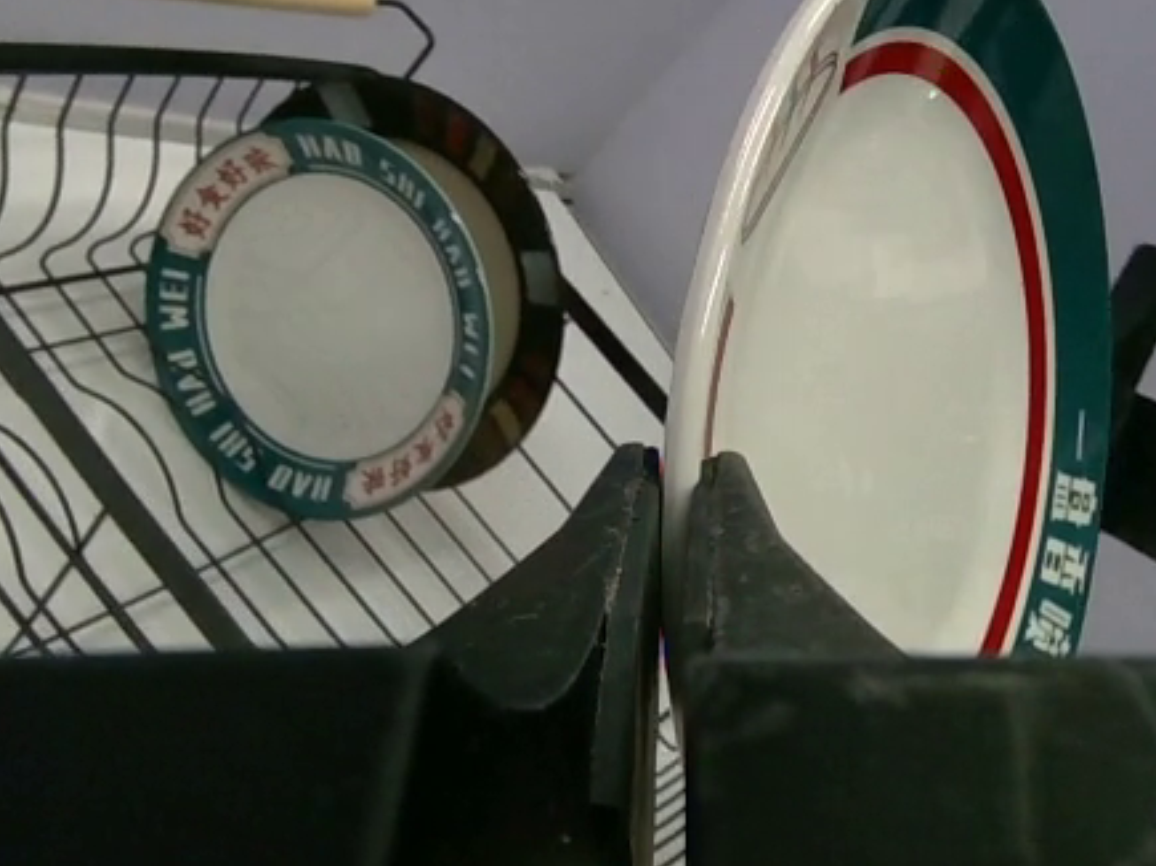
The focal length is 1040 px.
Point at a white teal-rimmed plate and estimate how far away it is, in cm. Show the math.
Pixel: (320, 314)
Edges: (318, 120), (318, 516)
Apparent span = 516 − 120 = 396 px
Physical span ≈ 19.8 cm
Distance = focal length × physical span / apparent span = 1040 × 19.8 / 396 = 52.0 cm
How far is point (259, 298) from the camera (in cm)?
53.3
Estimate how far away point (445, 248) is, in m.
0.493
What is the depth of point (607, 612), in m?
0.086
